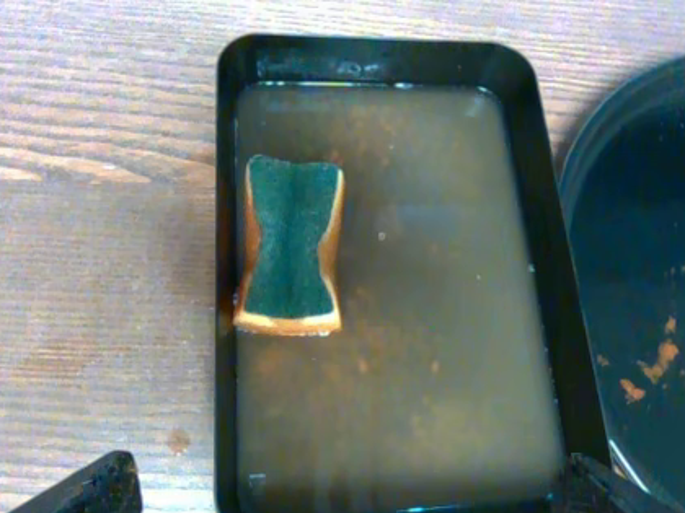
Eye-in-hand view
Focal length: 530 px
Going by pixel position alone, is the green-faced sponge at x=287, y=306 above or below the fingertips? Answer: Above
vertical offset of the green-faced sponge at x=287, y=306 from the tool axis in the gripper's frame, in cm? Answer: Down: 4.8 cm
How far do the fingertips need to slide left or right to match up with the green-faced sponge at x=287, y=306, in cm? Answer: Left: 3.0 cm
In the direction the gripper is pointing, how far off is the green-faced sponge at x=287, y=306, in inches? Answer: Roughly 6.4 in
